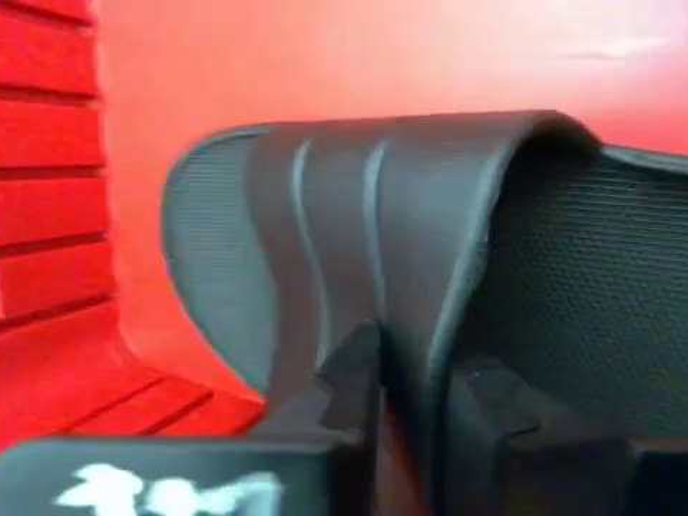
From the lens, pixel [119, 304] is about 22.2 cm away.
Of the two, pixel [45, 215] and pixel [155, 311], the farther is pixel [155, 311].
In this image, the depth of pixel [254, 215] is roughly 13.9 cm.
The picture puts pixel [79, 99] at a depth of 19.9 cm.
